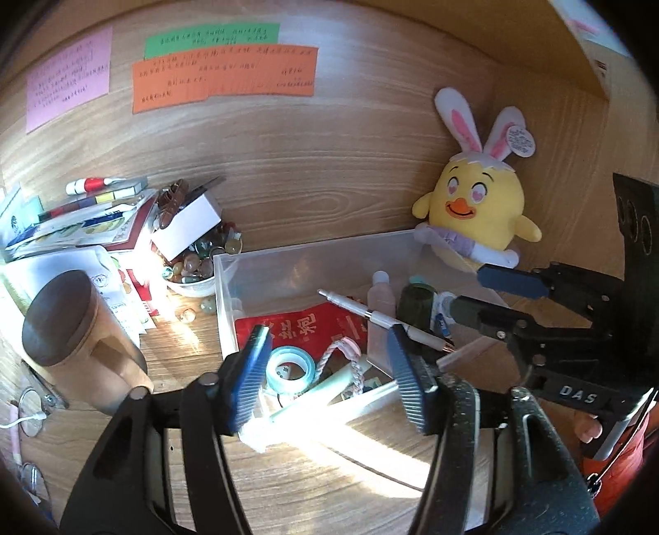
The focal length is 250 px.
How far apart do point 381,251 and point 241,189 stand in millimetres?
187

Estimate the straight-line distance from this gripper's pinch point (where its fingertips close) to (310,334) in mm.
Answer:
99

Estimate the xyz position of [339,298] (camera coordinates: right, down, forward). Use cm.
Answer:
(1.0, 3.0, 24.1)

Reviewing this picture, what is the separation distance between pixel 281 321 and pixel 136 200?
0.603 ft

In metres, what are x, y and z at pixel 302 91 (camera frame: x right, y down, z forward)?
(-0.031, -0.201, 0.239)

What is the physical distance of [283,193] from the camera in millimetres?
317

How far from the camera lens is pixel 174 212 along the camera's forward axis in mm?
201

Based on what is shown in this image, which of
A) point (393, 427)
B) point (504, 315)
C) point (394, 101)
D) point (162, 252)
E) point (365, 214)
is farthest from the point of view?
point (365, 214)

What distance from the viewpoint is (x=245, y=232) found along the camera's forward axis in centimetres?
32.9

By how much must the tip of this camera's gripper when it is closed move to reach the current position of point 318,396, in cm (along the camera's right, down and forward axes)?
(-0.8, 6.4, 4.5)

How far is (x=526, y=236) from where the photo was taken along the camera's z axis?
0.859 ft

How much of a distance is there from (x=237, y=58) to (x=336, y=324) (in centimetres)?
29.6

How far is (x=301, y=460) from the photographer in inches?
6.30

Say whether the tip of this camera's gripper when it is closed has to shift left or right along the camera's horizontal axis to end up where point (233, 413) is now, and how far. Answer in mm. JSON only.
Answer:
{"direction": "left", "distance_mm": 30}

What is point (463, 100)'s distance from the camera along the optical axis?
26.8cm

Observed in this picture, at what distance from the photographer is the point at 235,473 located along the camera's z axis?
142 mm

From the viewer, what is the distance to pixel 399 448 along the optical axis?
17.2cm

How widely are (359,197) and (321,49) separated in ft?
0.721

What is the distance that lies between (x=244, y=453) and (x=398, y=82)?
44.1 cm

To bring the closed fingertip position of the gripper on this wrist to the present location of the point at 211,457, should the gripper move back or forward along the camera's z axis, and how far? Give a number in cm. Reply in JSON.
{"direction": "back", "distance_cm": 8.8}

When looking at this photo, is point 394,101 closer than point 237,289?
No

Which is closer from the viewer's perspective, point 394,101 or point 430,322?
point 430,322

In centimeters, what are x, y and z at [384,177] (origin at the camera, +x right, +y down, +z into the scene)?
(8.3, -13.5, 35.8)

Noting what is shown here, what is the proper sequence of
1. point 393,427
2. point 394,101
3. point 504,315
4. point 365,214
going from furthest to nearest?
point 365,214, point 394,101, point 393,427, point 504,315

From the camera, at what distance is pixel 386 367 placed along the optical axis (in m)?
0.197

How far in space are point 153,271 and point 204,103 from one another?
187mm
